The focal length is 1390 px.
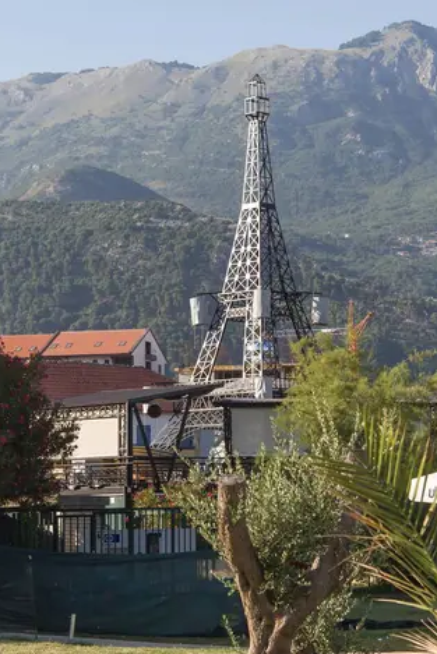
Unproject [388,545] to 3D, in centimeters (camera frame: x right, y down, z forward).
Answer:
(71, 91, 581)

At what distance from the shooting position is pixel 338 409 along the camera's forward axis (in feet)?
147

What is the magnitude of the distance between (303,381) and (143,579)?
26522 millimetres

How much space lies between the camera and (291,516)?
43.0 feet

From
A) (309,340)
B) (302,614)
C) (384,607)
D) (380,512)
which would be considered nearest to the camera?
(380,512)

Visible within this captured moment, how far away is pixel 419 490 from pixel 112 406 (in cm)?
3888

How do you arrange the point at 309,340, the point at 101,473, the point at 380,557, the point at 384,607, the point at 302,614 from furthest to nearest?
the point at 309,340
the point at 101,473
the point at 384,607
the point at 380,557
the point at 302,614

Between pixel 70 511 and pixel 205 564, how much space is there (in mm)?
5081

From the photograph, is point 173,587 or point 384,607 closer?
point 173,587

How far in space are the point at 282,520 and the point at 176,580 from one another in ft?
35.9

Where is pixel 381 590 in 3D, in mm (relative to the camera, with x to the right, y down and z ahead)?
(3634, 5871, 30986)

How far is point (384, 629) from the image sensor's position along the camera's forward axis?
24197mm

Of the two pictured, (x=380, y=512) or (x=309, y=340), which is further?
(x=309, y=340)

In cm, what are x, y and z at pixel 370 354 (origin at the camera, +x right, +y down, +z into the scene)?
(567, 104, 5194)

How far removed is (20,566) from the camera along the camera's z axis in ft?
74.9

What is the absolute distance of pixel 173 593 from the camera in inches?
931

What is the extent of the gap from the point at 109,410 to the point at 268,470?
33810mm

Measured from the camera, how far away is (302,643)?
1313 centimetres

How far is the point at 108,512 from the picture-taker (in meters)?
27.5

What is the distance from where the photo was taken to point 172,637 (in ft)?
77.8

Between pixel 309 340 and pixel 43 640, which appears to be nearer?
pixel 43 640

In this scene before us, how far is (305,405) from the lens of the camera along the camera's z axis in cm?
4569

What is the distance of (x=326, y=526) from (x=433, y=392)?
34.5m
